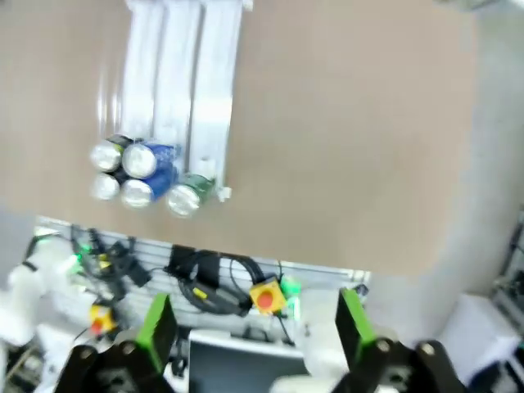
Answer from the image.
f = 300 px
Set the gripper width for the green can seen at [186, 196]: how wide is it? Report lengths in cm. approx. 4.4 cm
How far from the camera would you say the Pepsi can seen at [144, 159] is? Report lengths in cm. approx. 40.9 cm
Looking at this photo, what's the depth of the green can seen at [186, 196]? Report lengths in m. approx. 0.424 m
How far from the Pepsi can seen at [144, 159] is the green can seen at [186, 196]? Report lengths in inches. approx. 3.3 in
